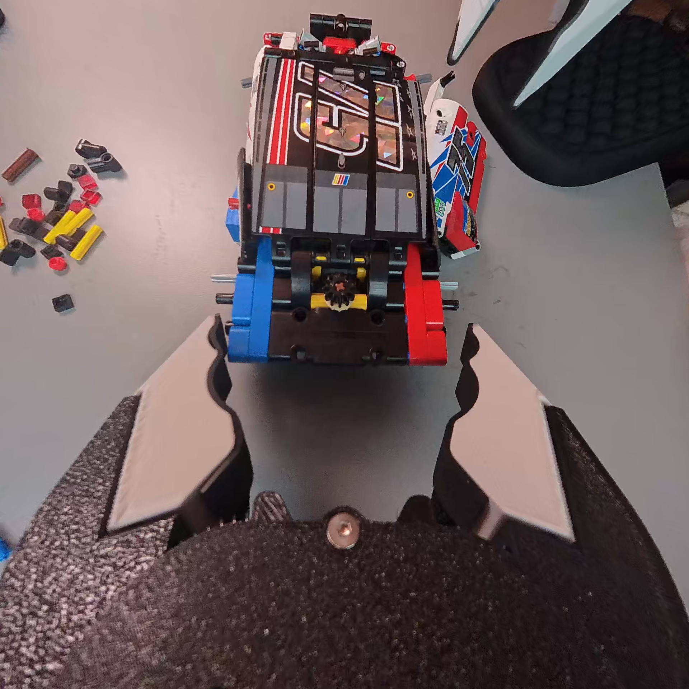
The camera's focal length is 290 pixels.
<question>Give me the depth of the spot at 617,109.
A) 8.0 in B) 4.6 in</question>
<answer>A</answer>
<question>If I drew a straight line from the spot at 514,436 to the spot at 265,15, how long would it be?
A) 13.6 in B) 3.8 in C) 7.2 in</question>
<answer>A</answer>
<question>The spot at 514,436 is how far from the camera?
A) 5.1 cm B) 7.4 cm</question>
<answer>B</answer>
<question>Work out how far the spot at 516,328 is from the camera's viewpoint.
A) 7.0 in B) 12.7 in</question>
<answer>A</answer>
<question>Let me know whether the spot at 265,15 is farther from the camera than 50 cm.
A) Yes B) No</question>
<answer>B</answer>
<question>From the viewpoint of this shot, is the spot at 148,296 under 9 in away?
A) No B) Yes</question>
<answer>B</answer>
